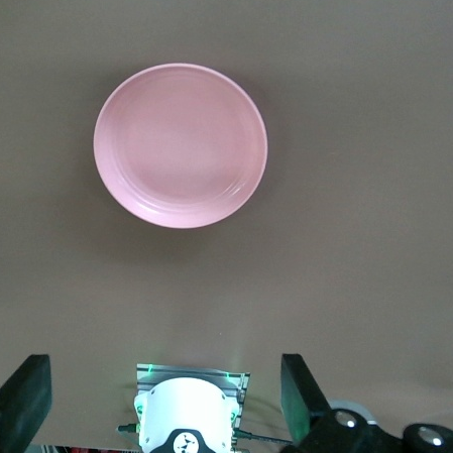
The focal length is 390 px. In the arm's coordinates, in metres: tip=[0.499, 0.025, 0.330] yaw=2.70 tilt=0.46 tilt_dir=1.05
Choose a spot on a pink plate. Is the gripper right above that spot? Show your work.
Pink plate: pixel (181, 137)
Where the gripper would land: (192, 118)
Offset right in the image ≈ -0.014 m
Offset up in the image ≈ -0.023 m
Image right, in the arm's axes = (cos(yaw), sin(yaw)) = (cos(2.70), sin(2.70)) = (-0.904, 0.427)
Image up, in the arm's axes = (-sin(yaw), cos(yaw)) = (-0.427, -0.904)
Move = offset right × image right + offset up × image up = -0.014 × (-0.904, 0.427) + (-0.023) × (-0.427, -0.904) = (0.022, 0.015) m
New position = tip + move = (0.499, 0.025) + (0.022, 0.015) = (0.521, 0.040) m
Distance to move = √(0.022² + 0.015²) = 0.027 m
Lined up (within 0.02 m)? 0.027 ≥ 0.02, so no
